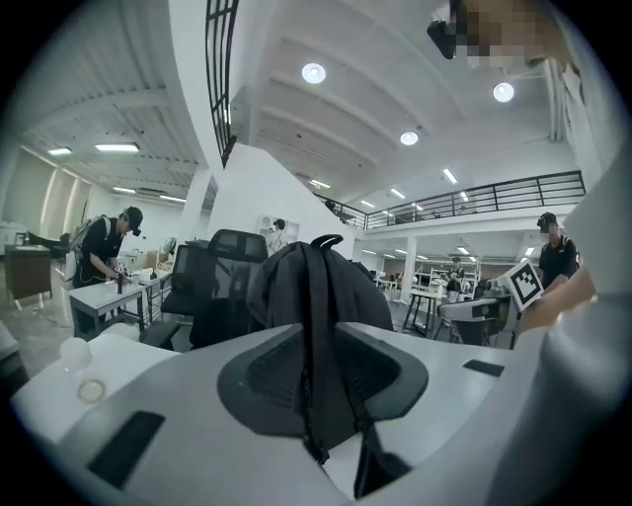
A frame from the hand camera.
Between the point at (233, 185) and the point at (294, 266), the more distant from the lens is the point at (233, 185).
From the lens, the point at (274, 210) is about 346 cm away.
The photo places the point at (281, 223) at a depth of 341 cm.
